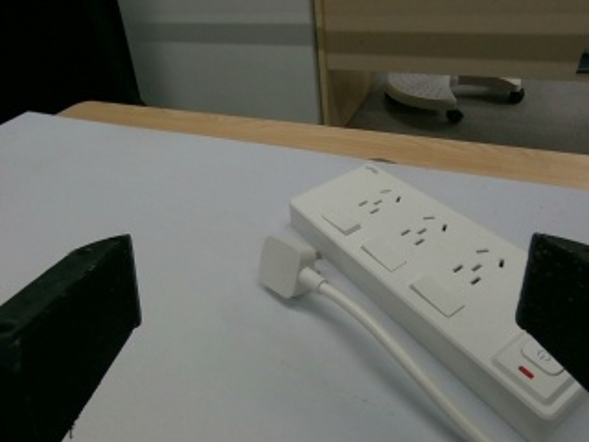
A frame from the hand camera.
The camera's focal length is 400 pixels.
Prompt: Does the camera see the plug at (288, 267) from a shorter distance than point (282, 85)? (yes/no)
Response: Yes

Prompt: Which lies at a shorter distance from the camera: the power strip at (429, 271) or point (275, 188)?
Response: power strip at (429, 271)

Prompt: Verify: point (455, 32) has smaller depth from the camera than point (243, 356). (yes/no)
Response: No

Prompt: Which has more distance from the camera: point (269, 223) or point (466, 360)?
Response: point (269, 223)

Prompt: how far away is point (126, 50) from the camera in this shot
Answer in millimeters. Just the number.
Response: 1504

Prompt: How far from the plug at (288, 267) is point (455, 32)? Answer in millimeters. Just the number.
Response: 1287

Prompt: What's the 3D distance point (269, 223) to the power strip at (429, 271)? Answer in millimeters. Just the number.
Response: 141

